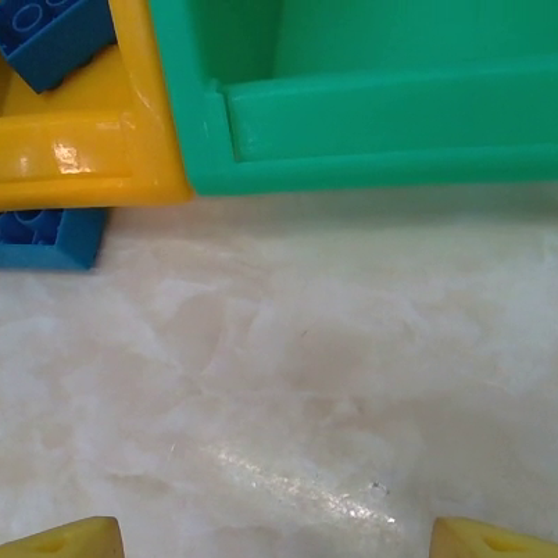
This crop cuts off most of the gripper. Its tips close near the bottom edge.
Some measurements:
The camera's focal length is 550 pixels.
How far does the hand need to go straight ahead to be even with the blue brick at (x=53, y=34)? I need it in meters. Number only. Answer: 0.167
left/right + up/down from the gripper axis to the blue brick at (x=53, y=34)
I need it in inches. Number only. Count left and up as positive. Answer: 3.3, 3.4
